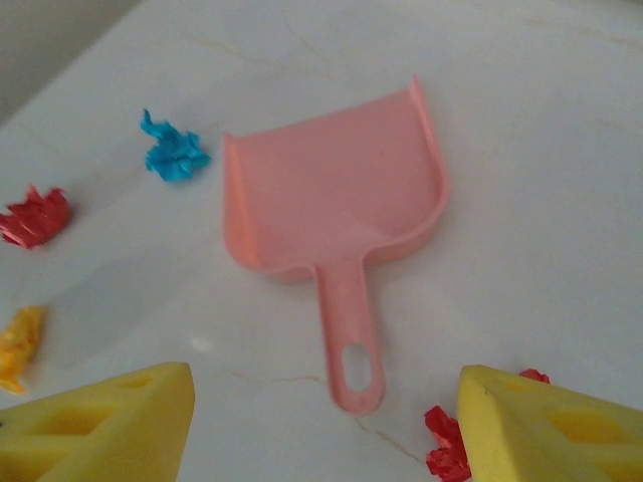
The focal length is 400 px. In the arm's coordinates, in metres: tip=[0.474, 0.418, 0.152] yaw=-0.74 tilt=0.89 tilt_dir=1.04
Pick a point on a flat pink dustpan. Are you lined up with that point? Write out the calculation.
Flat pink dustpan: at (332, 190)
Spot straight below the gripper: (374, 392)
Gap right in the picture ≈ -0.028 m
Gap up in the picture ≈ 0.127 m
Picture right, in the arm's axes = (cos(yaw), sin(yaw)) = (cos(-0.74), sin(-0.74)) = (0.738, -0.674)
Picture up, in the arm's axes = (-sin(yaw), cos(yaw)) = (0.674, 0.738)
Move = gap right × picture right + gap up × picture up = -0.028 × (0.738, -0.674) + 0.127 × (0.674, 0.738) = (0.065, 0.113) m
New position = tip + move = (0.474, 0.418) + (0.065, 0.113) = (0.539, 0.531) m
Length of the move = √(0.065² + 0.113²) = 0.130 m
Lined up (within 0.02 m)? 0.130 ≥ 0.02, so no
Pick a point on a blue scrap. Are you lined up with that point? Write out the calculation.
Blue scrap: at (173, 153)
Spot straight below the gripper: (374, 392)
Gap right in the picture ≈ -0.145 m
Gap up in the picture ≈ 0.166 m
Picture right, in the arm's axes = (cos(yaw), sin(yaw)) = (cos(-0.74), sin(-0.74)) = (0.738, -0.674)
Picture up, in the arm's axes = (-sin(yaw), cos(yaw)) = (0.674, 0.738)
Move = gap right × picture right + gap up × picture up = -0.145 × (0.738, -0.674) + 0.166 × (0.674, 0.738) = (0.005, 0.220) m
New position = tip + move = (0.474, 0.418) + (0.005, 0.220) = (0.479, 0.638) m
Length of the move = √(0.005² + 0.220²) = 0.220 m
Lined up (within 0.02 m)? 0.220 ≥ 0.02, so no
